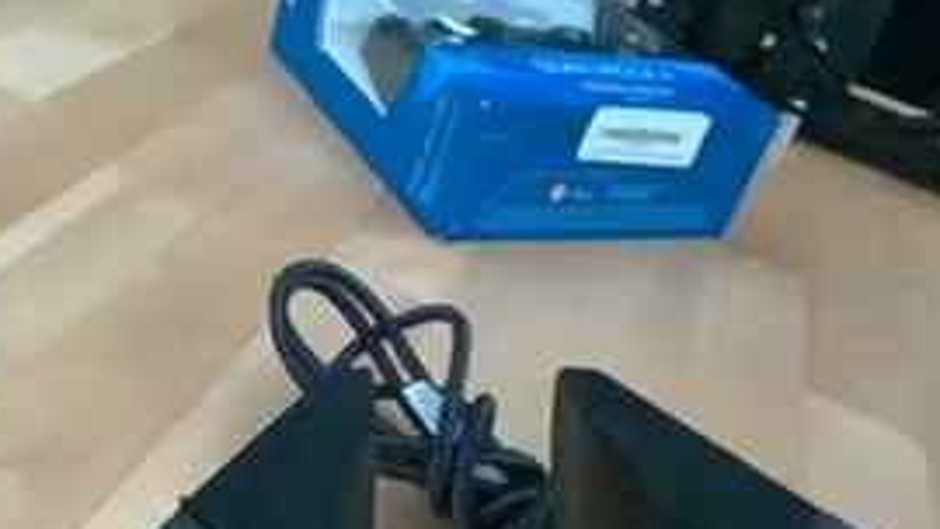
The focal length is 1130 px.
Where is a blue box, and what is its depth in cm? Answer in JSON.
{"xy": [530, 140], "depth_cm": 46.0}
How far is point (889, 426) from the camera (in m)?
0.446
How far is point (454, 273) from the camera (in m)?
0.451
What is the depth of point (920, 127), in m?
0.707
